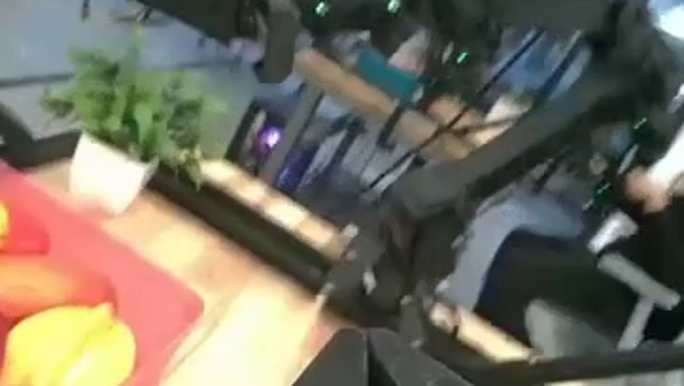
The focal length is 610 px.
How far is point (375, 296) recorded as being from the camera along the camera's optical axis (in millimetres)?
646

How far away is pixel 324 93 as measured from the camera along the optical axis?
203.8 centimetres

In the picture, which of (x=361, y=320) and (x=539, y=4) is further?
(x=361, y=320)

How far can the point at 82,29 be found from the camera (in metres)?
4.13

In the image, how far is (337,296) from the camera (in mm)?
645

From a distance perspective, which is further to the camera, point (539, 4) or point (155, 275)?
point (539, 4)

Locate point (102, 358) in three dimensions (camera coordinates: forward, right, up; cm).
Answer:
(34.5, -14.0, -9.7)

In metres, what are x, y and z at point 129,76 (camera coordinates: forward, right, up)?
(0.543, -0.189, 0.102)

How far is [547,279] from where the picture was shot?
2125 mm

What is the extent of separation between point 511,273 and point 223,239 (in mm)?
1656

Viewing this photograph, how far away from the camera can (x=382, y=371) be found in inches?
3.38

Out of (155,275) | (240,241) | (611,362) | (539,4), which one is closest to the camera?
(155,275)

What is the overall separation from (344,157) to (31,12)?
2.29 m

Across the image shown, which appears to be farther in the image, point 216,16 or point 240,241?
point 240,241

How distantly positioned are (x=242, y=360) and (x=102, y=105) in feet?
0.83

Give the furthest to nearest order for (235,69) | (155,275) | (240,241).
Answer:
(235,69) → (240,241) → (155,275)

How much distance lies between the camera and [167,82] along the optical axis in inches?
22.29

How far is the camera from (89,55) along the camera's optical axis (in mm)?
556

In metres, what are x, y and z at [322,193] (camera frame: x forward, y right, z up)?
(3.012, -0.101, -0.010)

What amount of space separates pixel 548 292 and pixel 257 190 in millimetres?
1590

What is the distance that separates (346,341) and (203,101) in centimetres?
53.7

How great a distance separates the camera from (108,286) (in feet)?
1.38

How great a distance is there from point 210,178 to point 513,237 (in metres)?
1.79
